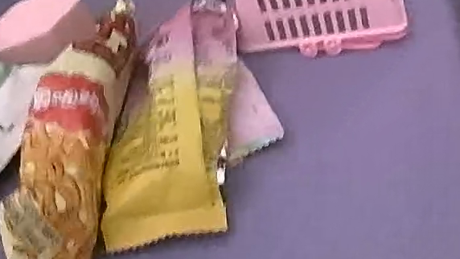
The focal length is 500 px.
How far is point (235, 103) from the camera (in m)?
0.196
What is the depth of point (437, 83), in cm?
19.0
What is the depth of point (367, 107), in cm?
19.3
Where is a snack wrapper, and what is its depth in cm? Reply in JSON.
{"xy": [47, 219], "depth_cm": 16.1}
